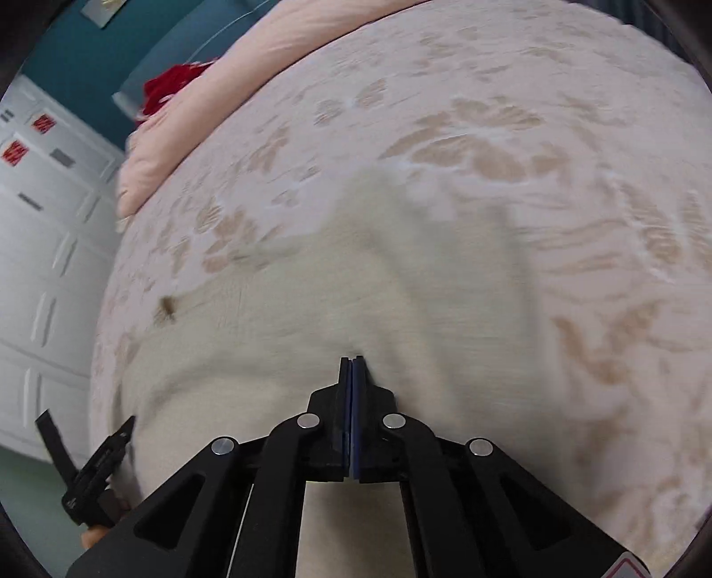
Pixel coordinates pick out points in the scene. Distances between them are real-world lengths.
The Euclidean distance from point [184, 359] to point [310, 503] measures 0.18 m.
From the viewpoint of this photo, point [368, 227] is 0.19 m away.
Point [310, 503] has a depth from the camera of 0.13 m.
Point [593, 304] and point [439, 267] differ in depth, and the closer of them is point [593, 304].
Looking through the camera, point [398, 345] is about 0.15 m away.
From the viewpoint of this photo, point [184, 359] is 0.22 m away.
